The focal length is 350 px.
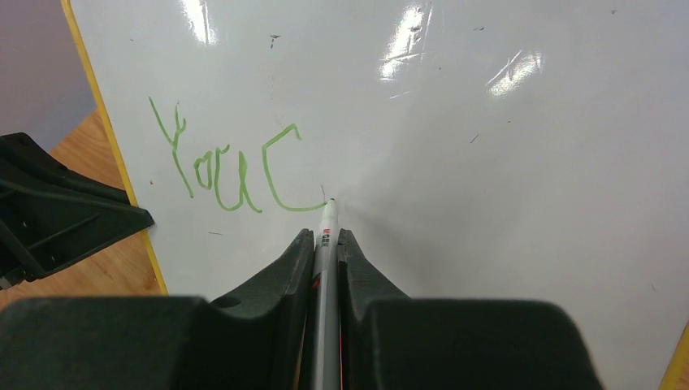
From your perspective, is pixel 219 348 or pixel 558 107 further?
pixel 558 107

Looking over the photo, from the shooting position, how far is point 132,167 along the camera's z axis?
242 millimetres

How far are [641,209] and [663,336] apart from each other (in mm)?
75

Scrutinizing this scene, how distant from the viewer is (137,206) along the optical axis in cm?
26.0

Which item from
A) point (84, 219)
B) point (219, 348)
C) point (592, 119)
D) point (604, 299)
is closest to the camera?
point (219, 348)

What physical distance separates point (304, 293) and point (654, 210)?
0.519 ft

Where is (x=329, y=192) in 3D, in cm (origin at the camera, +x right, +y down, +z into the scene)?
(-0.7, 0.0, 20.6)

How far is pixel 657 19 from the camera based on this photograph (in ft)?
0.427

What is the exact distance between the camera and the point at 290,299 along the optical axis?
0.267 feet

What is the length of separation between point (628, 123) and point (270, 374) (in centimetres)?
16.7

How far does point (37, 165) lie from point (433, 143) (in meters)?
0.286

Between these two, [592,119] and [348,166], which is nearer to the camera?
[592,119]

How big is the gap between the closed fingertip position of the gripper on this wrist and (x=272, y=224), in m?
0.089

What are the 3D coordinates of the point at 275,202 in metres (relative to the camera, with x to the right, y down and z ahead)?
(-0.042, 0.006, 0.222)

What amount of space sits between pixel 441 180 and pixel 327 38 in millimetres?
92

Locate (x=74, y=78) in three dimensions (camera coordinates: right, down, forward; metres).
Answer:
(-0.425, -0.182, 0.551)

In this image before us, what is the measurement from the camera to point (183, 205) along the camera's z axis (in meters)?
0.241

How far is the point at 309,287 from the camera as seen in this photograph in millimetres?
114

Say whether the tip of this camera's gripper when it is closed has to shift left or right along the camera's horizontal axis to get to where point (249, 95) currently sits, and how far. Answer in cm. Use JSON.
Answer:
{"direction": "left", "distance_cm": 4.6}

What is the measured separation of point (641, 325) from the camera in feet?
0.575

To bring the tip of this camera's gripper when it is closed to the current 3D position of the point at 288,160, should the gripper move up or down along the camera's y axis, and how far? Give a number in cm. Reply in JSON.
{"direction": "up", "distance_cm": 3.9}

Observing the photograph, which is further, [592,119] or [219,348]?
[592,119]

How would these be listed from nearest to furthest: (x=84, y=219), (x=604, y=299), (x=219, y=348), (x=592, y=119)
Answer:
(x=219, y=348)
(x=592, y=119)
(x=604, y=299)
(x=84, y=219)

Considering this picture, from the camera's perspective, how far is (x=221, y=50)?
0.625 feet

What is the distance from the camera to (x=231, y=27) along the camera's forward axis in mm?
184

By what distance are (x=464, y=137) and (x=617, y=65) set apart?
6.4 cm

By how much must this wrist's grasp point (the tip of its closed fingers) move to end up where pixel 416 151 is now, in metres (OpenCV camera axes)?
(0.044, -0.041, 0.030)
